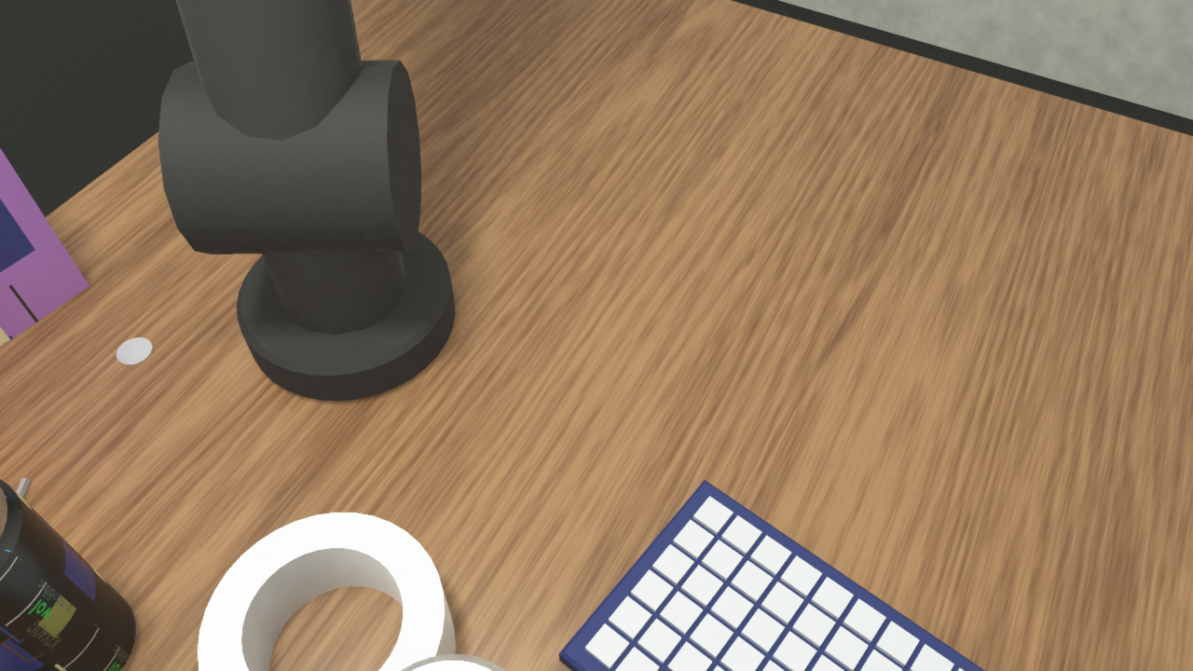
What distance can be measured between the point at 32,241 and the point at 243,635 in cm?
31.4

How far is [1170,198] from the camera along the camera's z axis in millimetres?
695

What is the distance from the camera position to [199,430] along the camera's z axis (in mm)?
555

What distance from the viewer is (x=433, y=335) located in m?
0.571

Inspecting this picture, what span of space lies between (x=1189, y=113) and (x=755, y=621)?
2206 millimetres

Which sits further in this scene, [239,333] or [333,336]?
[239,333]

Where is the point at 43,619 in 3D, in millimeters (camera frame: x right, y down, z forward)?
(-242, 124, 395)

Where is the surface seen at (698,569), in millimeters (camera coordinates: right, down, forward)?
(55, 126, 484)

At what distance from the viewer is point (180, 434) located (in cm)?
55.2

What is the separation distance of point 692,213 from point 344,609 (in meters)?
0.370

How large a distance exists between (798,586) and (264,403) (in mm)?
341

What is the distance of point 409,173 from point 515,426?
0.542 ft

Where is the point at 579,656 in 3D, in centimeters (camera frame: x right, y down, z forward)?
(-0.9, 16.3, 45.7)

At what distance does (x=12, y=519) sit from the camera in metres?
0.373

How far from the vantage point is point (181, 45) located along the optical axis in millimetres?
2261

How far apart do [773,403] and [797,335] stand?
6.0 centimetres

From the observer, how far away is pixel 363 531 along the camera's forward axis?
1.514 ft

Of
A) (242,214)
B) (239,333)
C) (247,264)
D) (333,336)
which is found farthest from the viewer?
(247,264)

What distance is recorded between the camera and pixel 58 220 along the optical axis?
66.6 centimetres

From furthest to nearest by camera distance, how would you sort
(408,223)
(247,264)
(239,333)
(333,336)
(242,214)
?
(247,264) → (239,333) → (333,336) → (408,223) → (242,214)

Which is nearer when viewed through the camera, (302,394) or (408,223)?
(408,223)

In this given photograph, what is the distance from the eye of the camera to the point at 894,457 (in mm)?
548
